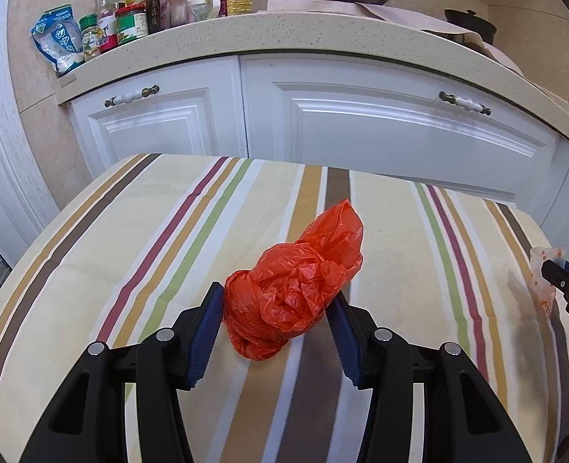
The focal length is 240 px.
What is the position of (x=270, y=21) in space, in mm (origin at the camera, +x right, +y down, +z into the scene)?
(-17, -295, 248)

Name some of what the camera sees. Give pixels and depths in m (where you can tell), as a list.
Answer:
- wrapper (539, 288)
- striped tablecloth (116, 225): 0.248 m
- crumpled orange plastic bag (298, 284): 0.097 m
- beige counter (275, 31): 0.261 m

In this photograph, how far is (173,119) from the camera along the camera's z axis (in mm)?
368

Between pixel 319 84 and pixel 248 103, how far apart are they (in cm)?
12.1

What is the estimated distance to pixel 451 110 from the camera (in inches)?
12.78

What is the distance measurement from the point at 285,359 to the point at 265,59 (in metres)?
0.384

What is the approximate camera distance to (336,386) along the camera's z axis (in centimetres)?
13.6

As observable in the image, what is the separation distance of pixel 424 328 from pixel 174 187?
32.7 centimetres

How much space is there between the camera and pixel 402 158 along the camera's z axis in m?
0.408

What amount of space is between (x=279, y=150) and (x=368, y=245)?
0.273 metres

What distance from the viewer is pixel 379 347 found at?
6.9cm

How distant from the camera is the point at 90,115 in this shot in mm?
343

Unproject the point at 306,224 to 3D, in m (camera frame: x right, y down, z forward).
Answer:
(0.023, -0.007, 0.249)

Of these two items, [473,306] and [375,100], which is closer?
[473,306]

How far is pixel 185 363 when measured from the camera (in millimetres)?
63

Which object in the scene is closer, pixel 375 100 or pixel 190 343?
pixel 190 343

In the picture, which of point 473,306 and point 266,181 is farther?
point 266,181

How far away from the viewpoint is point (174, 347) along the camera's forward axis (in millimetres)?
69
